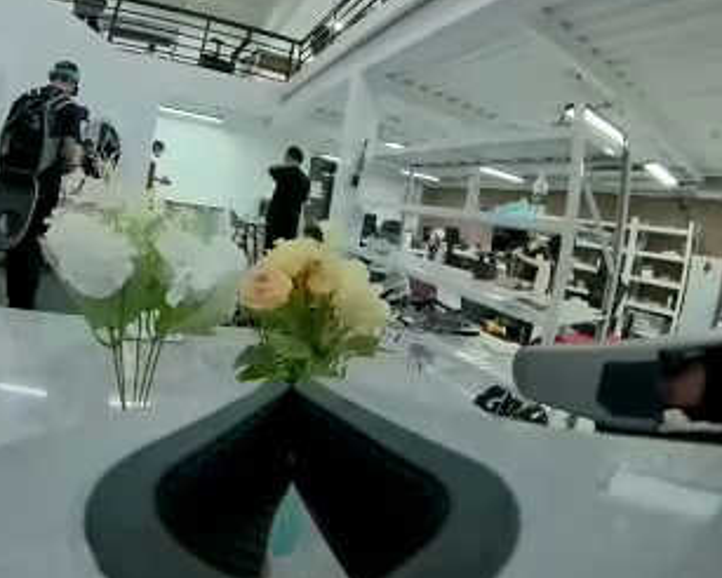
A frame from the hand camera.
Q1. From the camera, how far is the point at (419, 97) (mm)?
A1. Approximately 3685 millimeters.

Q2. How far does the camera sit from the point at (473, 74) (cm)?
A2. Estimated at 309.7 centimeters.

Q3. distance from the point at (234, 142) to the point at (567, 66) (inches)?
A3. roughly 174.5 inches

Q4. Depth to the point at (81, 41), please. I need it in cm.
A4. About 220.9 centimeters.

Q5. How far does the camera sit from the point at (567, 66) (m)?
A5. The depth is 2.561 meters.

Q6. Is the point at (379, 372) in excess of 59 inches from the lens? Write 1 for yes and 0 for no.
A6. 0

